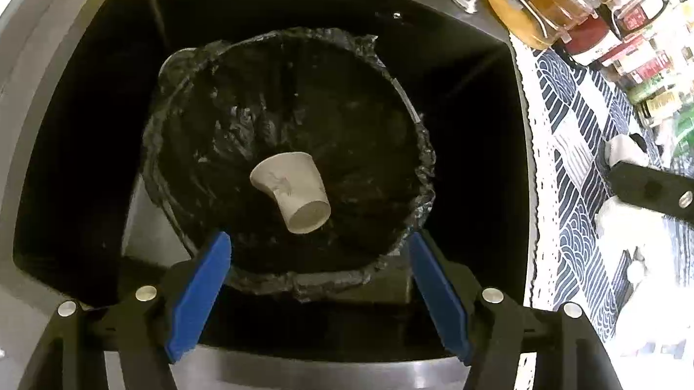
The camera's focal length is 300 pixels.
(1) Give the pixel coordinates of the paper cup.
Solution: [291, 190]
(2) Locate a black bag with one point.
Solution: [203, 104]
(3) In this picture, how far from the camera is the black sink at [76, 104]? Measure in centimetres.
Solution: 18.9 centimetres
